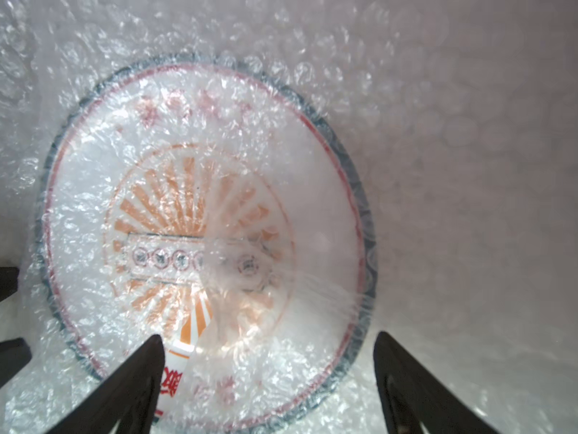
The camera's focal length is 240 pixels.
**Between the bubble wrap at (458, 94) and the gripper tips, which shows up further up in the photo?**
the bubble wrap at (458, 94)

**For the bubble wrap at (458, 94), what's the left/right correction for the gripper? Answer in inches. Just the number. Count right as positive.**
+3.4

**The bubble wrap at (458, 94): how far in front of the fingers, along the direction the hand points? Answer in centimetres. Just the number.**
5.7

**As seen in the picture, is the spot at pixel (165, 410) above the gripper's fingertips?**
no

